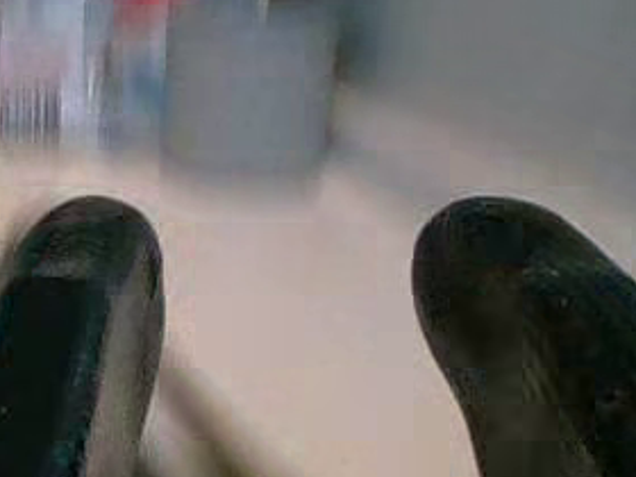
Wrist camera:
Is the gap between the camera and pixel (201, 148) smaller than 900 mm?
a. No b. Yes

b

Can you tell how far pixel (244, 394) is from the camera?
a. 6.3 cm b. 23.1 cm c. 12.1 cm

b

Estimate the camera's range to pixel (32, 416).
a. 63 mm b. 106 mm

a

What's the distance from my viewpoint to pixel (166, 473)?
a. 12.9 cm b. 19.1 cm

b

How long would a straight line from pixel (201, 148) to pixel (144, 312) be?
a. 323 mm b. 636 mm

a

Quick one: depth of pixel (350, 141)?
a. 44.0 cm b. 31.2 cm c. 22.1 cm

a

